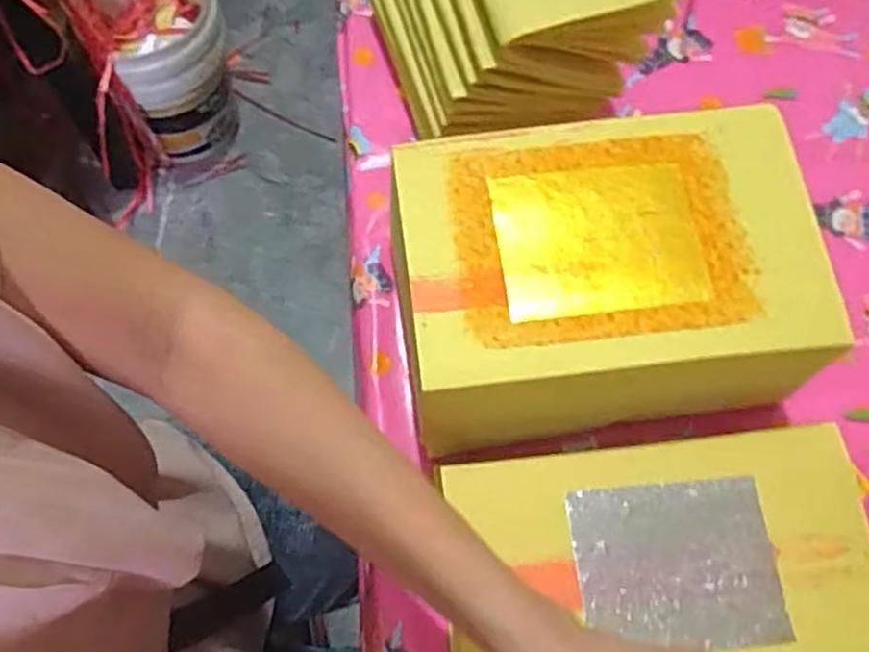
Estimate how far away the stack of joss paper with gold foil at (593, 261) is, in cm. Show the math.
Edge pixels: (399, 307), (822, 235)
True size ≈ 25.9 cm
Size in the image = √((822 − 399)² + (307 − 235)²) = 429 px
Focal length ≈ 740 px
Depth = focal length × true size ÷ size in the image = 740 × 25.9 ÷ 429 = 44.7 cm
